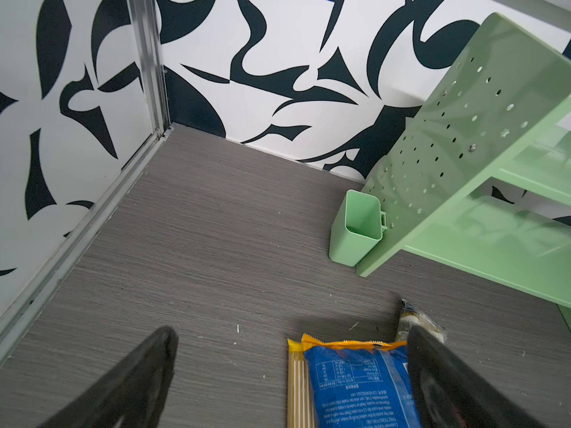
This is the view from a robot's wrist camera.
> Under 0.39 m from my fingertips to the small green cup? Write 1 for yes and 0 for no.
1
